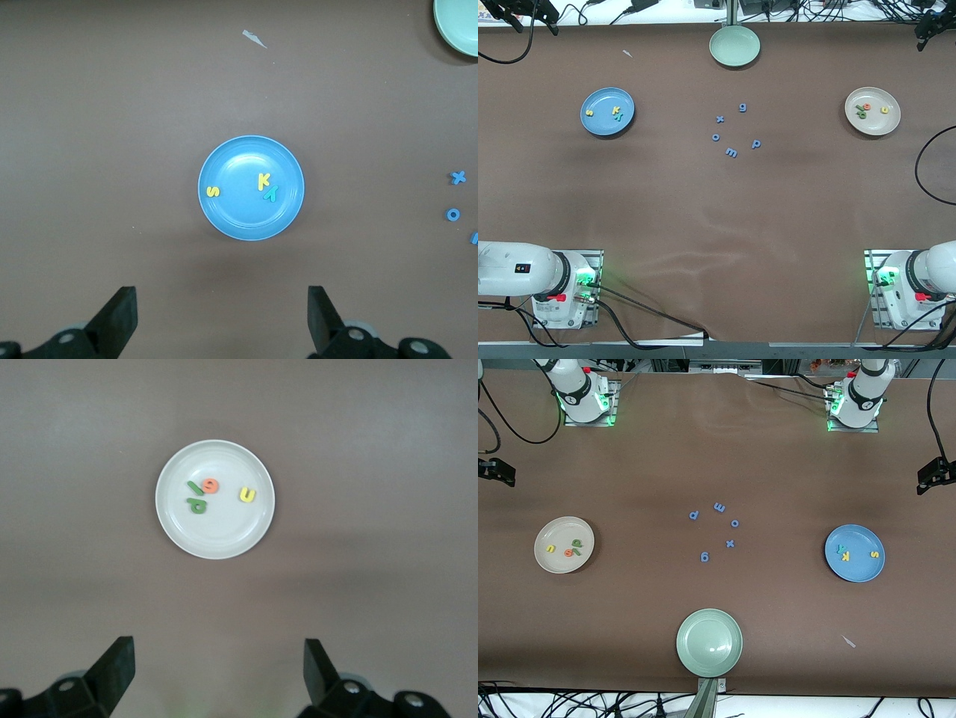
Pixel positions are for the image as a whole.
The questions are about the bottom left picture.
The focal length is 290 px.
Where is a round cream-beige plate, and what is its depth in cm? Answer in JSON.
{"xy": [223, 527], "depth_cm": 51.4}
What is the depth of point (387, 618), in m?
0.579
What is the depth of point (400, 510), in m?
0.529
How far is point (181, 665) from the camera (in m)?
0.578
